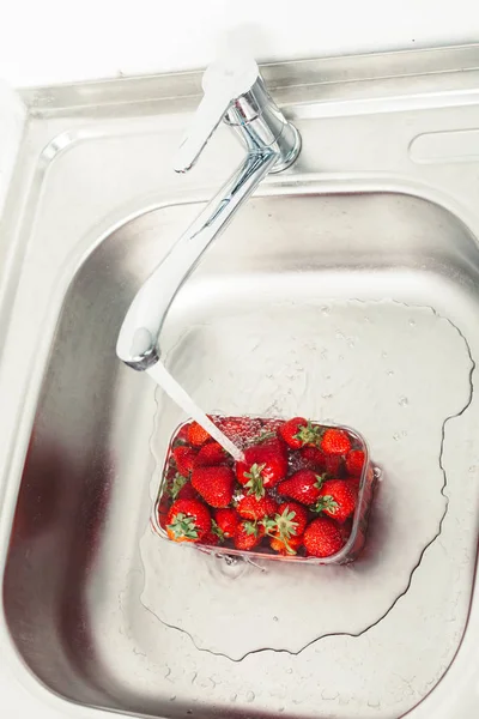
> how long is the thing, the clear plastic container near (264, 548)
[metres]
0.171 metres
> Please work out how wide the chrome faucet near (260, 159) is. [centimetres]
5.5 centimetres
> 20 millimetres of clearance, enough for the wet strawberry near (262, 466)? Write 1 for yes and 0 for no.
0
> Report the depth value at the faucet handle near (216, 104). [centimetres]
97.0 centimetres
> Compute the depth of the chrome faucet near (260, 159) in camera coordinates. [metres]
1.047 metres
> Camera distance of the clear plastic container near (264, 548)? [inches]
41.2 inches
